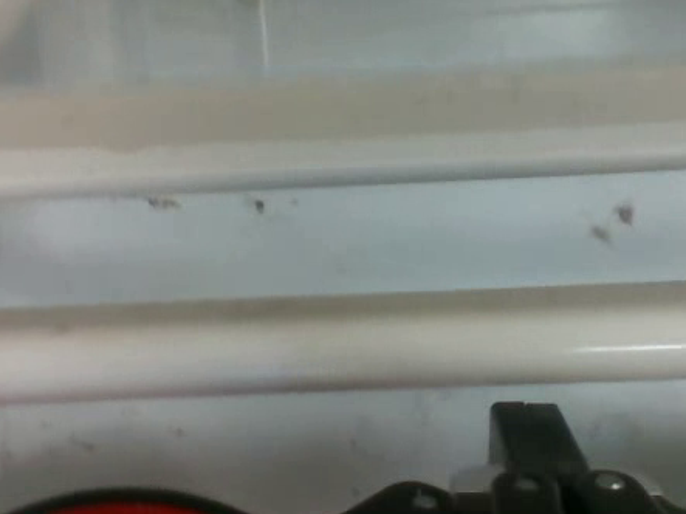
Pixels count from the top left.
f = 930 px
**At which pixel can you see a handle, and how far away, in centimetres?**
(401, 342), 19.2 cm

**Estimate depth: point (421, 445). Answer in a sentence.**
It's about 30.8 cm away.

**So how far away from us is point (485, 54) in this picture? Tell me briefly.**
About 37.3 cm from the camera.

